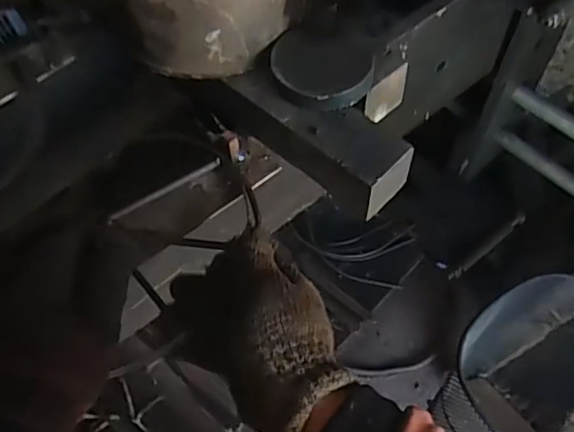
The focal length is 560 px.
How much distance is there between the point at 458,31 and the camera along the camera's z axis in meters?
0.606

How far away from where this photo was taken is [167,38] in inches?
16.40

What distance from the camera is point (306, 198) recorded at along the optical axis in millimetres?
640

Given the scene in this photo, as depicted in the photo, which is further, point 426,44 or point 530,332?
point 530,332

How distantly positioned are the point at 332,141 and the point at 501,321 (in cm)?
86.4

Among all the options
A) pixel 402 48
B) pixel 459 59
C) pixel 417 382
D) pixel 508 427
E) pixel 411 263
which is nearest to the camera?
pixel 402 48

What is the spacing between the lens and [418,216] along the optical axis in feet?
3.406

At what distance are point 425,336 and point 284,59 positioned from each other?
3.480ft

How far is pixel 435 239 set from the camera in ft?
3.385

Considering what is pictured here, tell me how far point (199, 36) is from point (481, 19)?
36.0 cm

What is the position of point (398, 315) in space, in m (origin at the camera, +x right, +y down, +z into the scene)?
(0.282, 0.250, 1.401)

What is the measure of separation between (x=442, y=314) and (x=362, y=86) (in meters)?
0.994

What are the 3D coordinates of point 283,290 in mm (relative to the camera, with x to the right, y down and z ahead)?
(-2, 47, 351)

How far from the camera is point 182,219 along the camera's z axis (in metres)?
0.439

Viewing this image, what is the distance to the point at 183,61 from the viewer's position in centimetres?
43.5

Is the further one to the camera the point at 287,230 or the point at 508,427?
the point at 287,230

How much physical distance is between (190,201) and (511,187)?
0.736 m

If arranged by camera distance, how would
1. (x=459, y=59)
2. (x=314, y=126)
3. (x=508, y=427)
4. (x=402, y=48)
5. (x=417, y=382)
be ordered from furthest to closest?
(x=417, y=382), (x=508, y=427), (x=459, y=59), (x=402, y=48), (x=314, y=126)

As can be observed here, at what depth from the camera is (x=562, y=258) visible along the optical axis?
1.190 metres

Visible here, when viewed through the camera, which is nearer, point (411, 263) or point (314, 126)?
point (314, 126)

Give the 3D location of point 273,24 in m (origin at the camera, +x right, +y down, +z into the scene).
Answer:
(-0.010, -0.150, 0.435)

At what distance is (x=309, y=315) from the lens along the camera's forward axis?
13.56 inches

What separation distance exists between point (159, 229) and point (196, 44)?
0.469ft
